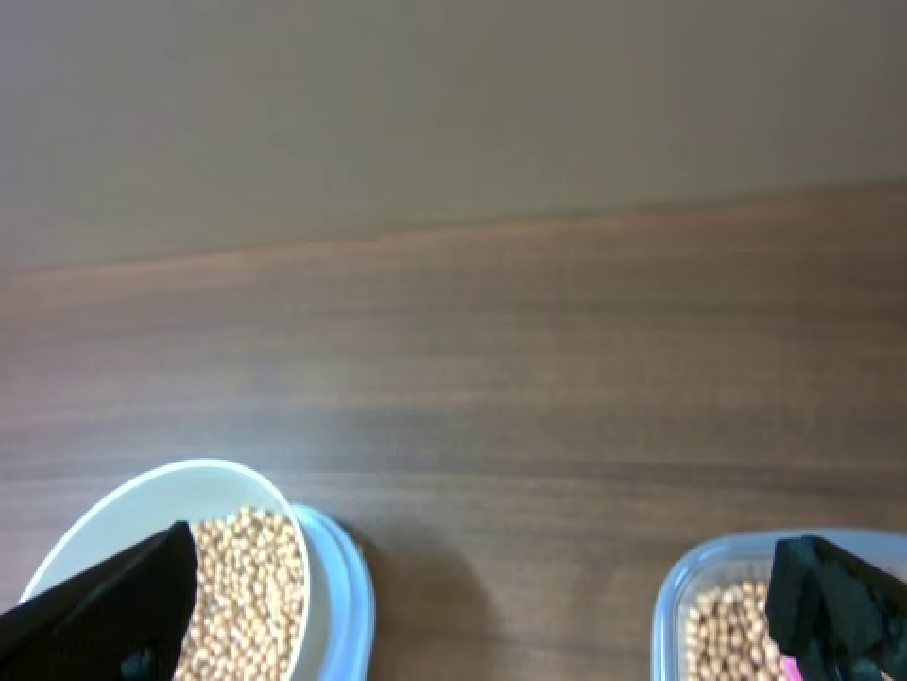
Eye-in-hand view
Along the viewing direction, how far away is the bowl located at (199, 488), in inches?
13.8 in
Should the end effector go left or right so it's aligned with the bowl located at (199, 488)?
Left
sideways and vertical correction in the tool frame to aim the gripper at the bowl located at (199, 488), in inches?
Left by 6.7 in and down by 6.0 in
